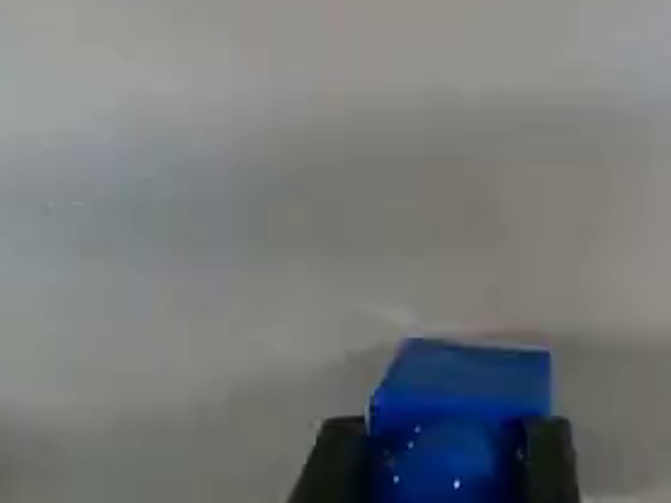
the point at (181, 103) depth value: 0.203 m.
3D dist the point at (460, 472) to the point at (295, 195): 0.073 m.
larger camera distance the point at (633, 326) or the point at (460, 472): The point at (633, 326).
